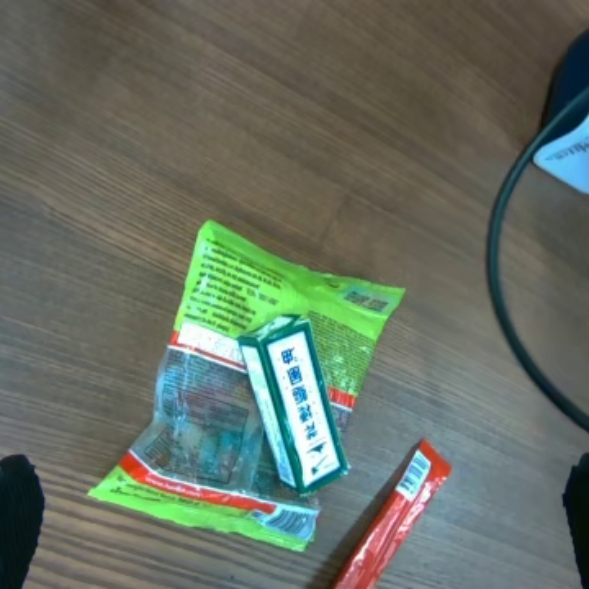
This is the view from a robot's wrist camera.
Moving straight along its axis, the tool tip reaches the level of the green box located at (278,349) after 0.172 m.
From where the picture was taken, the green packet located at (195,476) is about 0.282 m away.
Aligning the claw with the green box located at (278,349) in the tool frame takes 0.015 m left and 0.078 m down.
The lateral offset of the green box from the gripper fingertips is 0.015 m left.
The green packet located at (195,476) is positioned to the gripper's left.
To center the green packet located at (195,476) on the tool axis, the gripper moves 0.059 m left and 0.138 m down.
